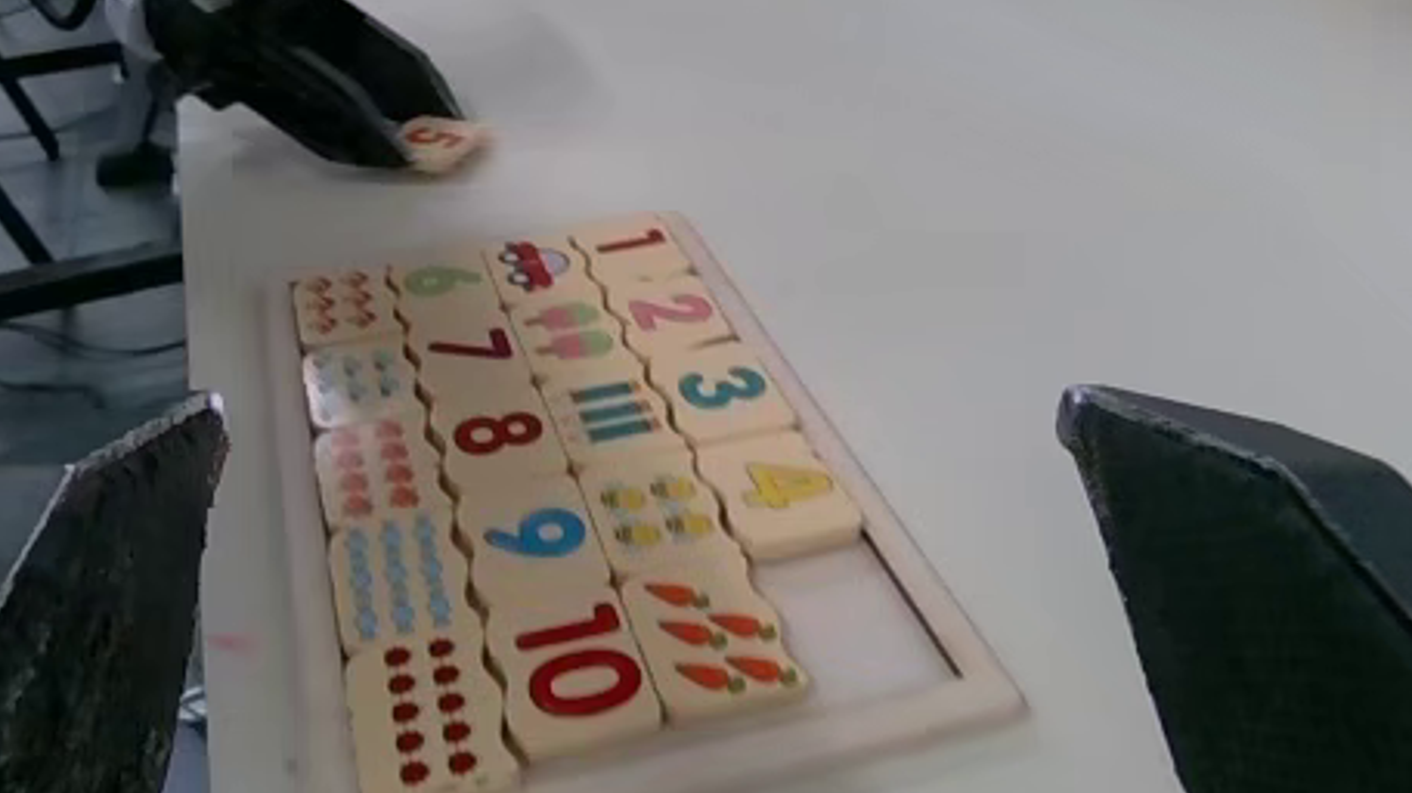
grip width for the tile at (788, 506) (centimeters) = 2.7
